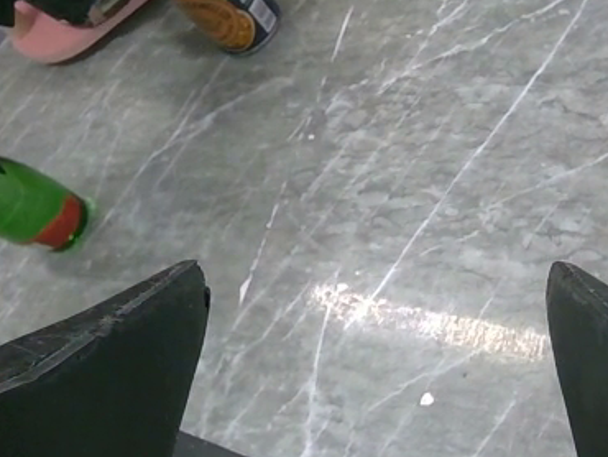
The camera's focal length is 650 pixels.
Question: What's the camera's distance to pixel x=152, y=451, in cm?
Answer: About 12.3 centimetres from the camera.

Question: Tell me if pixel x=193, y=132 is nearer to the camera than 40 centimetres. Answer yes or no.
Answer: no

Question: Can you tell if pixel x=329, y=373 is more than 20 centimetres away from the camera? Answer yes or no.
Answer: yes

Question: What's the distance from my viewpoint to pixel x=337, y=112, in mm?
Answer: That's 554 millimetres.

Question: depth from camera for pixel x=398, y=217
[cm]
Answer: About 48.6 centimetres.

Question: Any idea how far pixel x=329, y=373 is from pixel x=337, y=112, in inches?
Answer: Around 8.7 inches, point to point.

